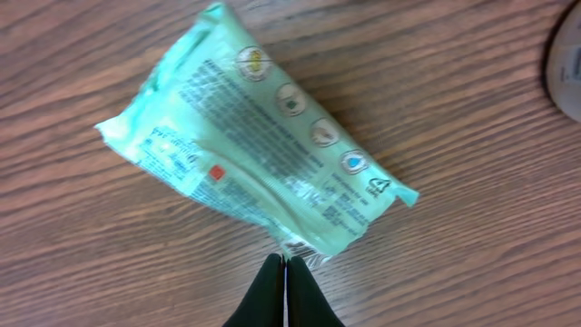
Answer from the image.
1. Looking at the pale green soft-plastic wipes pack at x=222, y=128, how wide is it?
I'd say 6.0 centimeters.
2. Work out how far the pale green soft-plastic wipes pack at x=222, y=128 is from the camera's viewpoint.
Estimated at 11.0 centimeters.
